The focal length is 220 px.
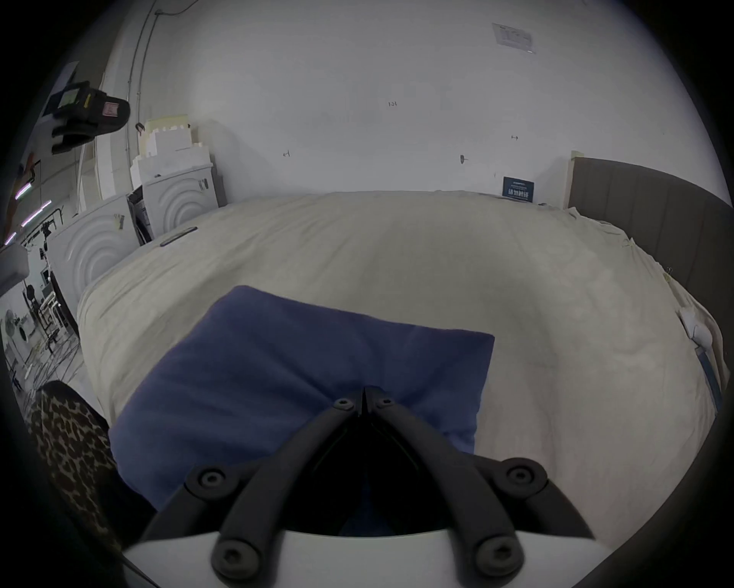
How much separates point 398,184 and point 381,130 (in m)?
0.31

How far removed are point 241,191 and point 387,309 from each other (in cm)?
160.9

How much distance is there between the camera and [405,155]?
944 mm

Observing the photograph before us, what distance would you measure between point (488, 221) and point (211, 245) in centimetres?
66.7

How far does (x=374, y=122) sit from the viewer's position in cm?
88.0

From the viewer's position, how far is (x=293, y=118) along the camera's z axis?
3.084 ft

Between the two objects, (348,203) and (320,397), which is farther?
(348,203)

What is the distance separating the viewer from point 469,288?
234mm

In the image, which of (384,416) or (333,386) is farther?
(333,386)

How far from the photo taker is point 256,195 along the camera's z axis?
1273mm

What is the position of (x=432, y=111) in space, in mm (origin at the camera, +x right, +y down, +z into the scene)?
(315, -886, 780)

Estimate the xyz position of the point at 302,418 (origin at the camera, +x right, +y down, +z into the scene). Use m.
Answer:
(-0.039, 0.075, 0.115)

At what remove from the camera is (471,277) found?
25.2 cm

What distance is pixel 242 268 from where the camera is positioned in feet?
1.01

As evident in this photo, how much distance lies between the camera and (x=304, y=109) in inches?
35.32

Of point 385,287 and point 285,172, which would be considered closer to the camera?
point 385,287

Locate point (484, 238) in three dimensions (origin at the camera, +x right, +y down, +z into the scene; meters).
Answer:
(0.215, -0.102, 0.353)

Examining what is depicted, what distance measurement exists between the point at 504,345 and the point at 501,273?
0.13 metres

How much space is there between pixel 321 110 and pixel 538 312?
4.315 feet

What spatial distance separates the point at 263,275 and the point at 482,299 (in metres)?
0.28

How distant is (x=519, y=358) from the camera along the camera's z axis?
0.15m

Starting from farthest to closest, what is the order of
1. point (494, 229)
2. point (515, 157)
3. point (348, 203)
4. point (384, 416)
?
point (515, 157)
point (348, 203)
point (494, 229)
point (384, 416)

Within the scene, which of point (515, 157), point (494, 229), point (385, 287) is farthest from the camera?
point (515, 157)
